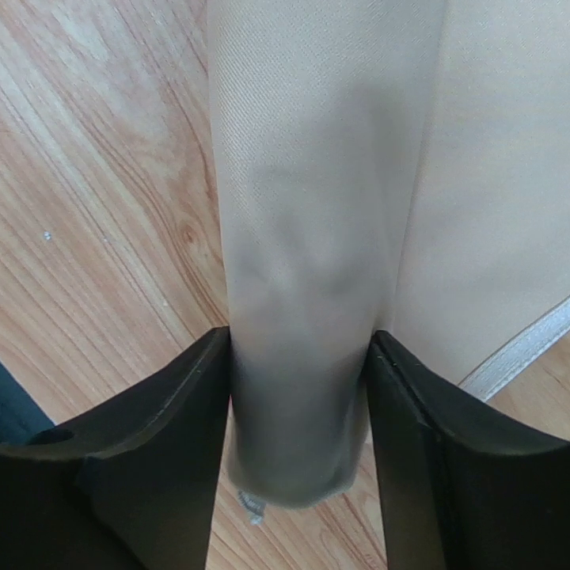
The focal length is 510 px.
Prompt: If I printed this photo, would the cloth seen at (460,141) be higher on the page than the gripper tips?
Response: Yes.

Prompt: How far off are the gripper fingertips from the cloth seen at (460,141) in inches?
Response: It measures 3.1 inches.

